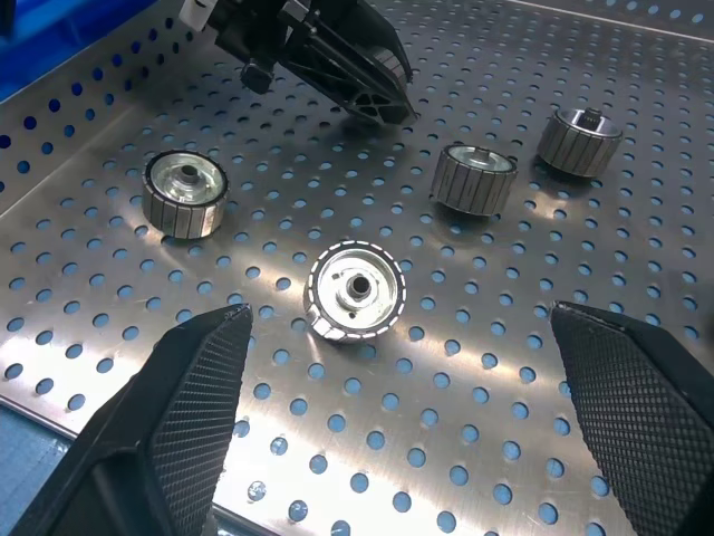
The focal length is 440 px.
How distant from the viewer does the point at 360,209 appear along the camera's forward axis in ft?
0.841

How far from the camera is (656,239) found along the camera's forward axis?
0.260 m

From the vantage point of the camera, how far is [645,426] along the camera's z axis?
7.0 cm

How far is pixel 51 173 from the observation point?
22.7cm

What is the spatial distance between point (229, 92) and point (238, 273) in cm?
15.1

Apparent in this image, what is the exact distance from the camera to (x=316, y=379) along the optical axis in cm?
19.8

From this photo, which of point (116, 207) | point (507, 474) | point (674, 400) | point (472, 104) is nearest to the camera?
point (674, 400)

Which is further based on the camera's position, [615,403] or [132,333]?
[132,333]

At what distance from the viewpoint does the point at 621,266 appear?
24.5cm

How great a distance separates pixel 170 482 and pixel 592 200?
28.8 centimetres

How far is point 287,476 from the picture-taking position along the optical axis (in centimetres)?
17.7

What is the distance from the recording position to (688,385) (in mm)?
65

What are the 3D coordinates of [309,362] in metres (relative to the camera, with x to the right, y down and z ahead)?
(-0.018, 0.044, 0.202)

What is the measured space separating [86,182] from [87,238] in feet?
0.106

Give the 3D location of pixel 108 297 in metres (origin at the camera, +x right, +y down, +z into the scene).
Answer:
(-0.117, 0.016, 0.214)

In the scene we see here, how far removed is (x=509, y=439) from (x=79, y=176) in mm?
249

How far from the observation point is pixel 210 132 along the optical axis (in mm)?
280

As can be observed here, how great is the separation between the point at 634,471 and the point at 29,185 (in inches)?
10.41

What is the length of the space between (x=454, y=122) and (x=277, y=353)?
8.27 inches

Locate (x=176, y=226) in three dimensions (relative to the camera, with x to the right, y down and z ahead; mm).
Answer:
(-88, -20, 225)

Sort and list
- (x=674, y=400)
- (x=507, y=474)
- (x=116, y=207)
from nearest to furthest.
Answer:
(x=674, y=400) → (x=507, y=474) → (x=116, y=207)

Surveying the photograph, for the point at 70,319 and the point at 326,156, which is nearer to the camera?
the point at 70,319

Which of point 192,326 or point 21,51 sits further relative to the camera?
point 21,51
